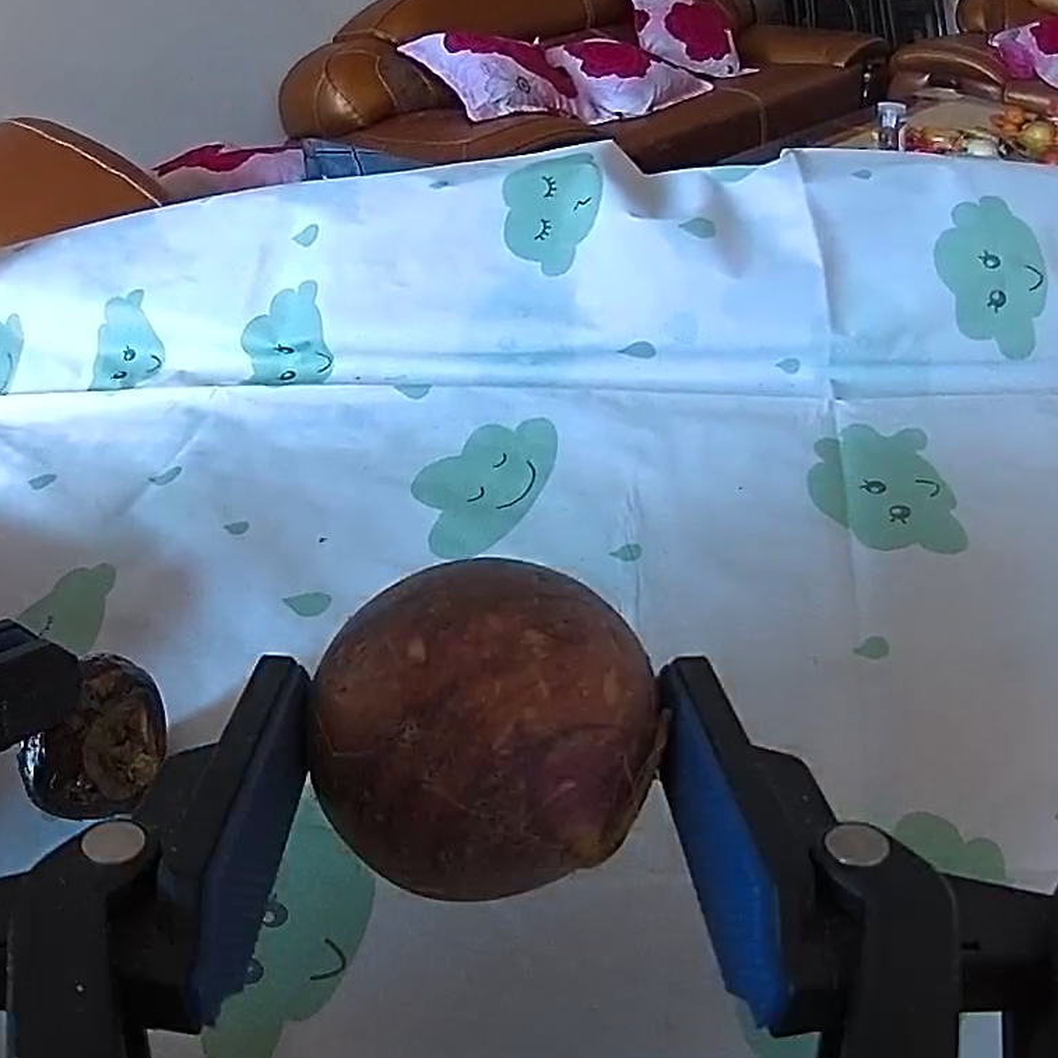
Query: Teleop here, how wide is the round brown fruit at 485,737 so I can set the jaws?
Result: approximately 46 millimeters
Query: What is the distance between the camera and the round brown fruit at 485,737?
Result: approximately 98 millimeters
